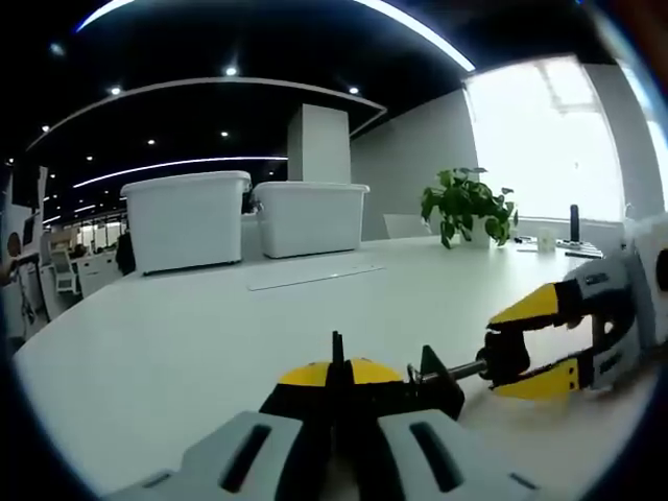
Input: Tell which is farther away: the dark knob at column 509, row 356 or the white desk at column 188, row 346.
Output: That's the white desk.
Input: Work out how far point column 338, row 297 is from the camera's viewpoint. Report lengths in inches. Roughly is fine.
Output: Somewhere near 12 inches.
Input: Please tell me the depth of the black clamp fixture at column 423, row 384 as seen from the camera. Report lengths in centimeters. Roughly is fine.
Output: About 8 centimeters from the camera.
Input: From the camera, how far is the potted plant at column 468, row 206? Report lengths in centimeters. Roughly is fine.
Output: I'd estimate 69 centimeters.
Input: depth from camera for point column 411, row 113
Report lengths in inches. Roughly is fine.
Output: The camera is 109 inches from point column 411, row 113.
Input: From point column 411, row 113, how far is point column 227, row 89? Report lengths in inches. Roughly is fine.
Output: ~111 inches
